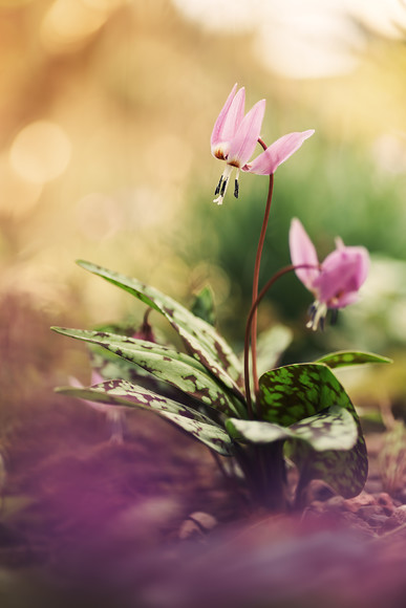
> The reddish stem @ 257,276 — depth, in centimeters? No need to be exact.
35 centimeters
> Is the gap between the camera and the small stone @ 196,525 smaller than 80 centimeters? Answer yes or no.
yes
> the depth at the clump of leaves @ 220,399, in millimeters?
355 millimeters
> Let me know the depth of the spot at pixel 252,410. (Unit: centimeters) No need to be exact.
36 centimeters
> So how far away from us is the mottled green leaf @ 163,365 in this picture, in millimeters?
349 millimeters
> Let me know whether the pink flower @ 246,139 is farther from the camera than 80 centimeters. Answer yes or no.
no
